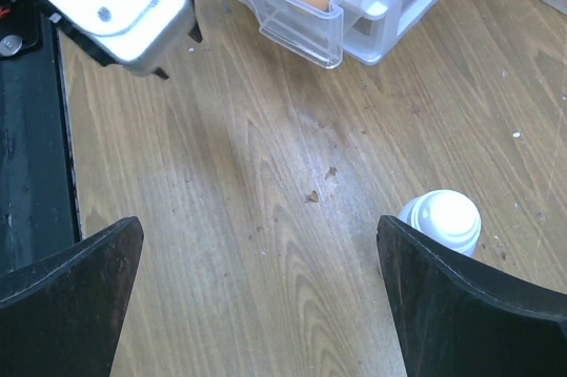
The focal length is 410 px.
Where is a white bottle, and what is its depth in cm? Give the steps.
Location: (443, 214)
Endpoints: (416, 198), (479, 234)
Span in the image = sqrt((479 - 416)^2 + (234 - 198)^2) = 73 px
True span: about 3.4 cm
Distance from the camera = focal length * true span / span in the image = 410 * 3.4 / 73 = 19.1 cm
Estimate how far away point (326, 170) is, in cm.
37.6
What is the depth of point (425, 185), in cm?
35.8
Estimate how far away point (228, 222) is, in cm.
37.3
